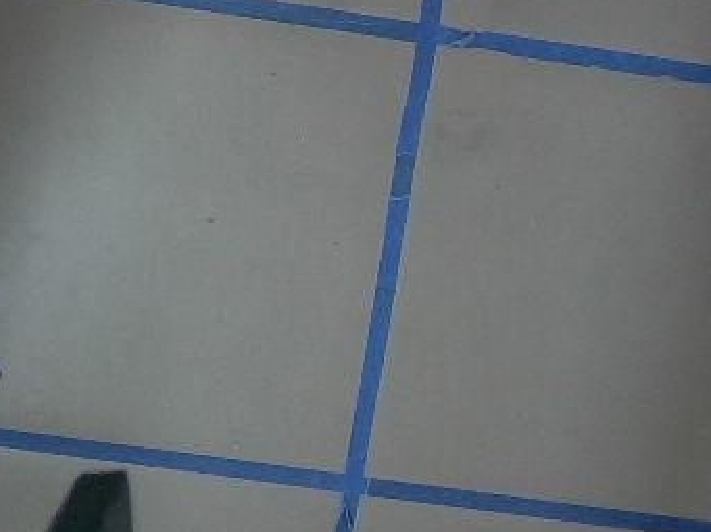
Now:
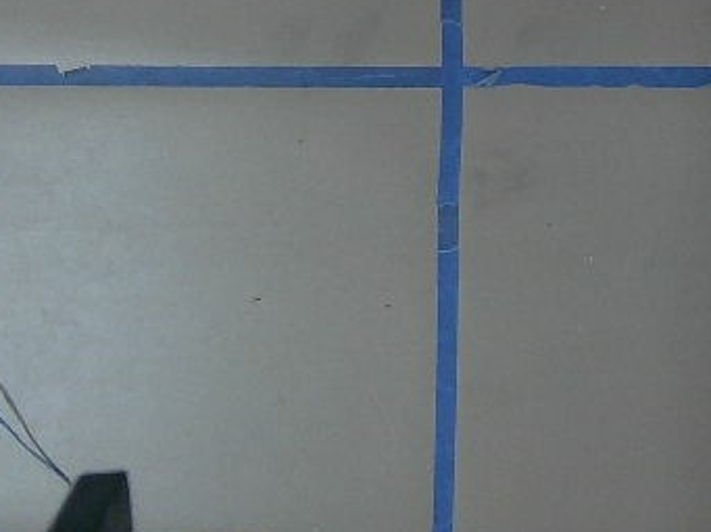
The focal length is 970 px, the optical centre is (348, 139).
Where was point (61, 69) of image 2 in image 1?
out of view
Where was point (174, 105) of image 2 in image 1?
[155, 22]
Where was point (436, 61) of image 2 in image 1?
[415, 16]
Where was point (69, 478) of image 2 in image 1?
[2, 371]
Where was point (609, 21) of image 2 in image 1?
[582, 3]
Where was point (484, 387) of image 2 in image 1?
[415, 331]
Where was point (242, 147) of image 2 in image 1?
[217, 72]
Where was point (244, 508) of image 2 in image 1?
[170, 419]
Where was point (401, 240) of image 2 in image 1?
[356, 183]
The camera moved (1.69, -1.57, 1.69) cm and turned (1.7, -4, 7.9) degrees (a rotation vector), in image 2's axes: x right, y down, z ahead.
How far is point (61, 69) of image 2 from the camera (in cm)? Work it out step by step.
Same point in image 1: out of view, so can't triangulate
Estimated depth ≈ 47.0 cm
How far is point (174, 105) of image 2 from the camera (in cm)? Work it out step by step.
Same point in image 1: (155, 22)
Lens distortion: small
Corrected for the turn = (155, 22) rotated by (-1.7, 4, -7.9) degrees = (213, 75)
Shift in x = 213 - 174 = 39 px
Pixels from centre = 213 - 348 = -135 px
Depth = (focal length × move right - pixels from centre × move ahead) / shift = (970 × 1.69 - (-135) × 1.69) / 39 = (1639.3 - (-228.15)) / 39 = 1867.45 / 39 = 47.9 cm
